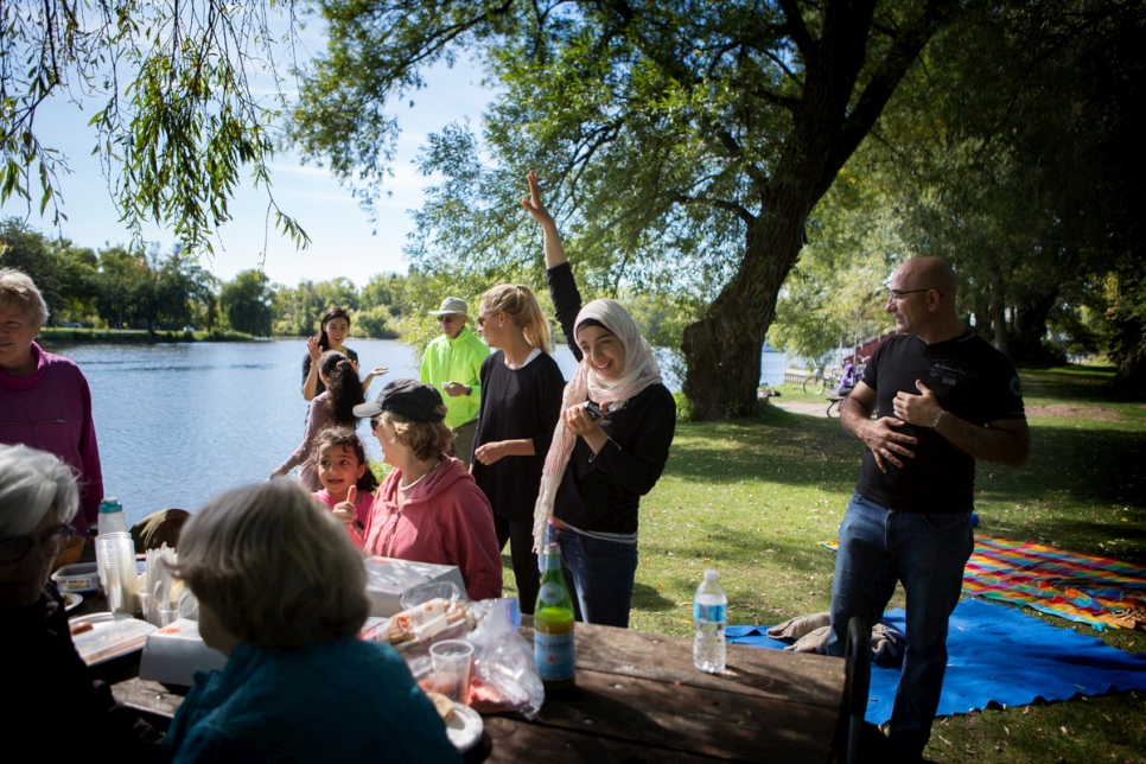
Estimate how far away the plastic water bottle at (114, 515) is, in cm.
282.8
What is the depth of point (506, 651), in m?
1.937
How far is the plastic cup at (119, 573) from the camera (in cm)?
252.5
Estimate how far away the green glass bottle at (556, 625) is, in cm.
194.5
